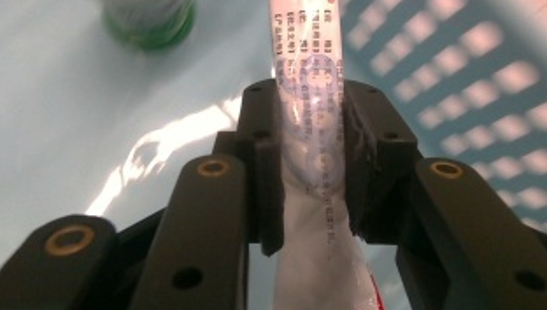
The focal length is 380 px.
Of the spot at column 337, row 211 and the spot at column 21, row 232, the one in front from the camera's view is the spot at column 337, row 211.
Taking depth into account, the spot at column 63, row 91 and the spot at column 288, row 32 are 120 millimetres apart.
Relative to the spot at column 288, row 32, the spot at column 63, row 91 is further back by 75 millimetres.
In camera coordinates, the spot at column 206, row 174 has a depth of 77 millimetres.
From where the picture was taken, the spot at column 130, row 195 is about 161 millimetres away.
In camera coordinates, the spot at column 398, row 188 has a depth of 82 millimetres.
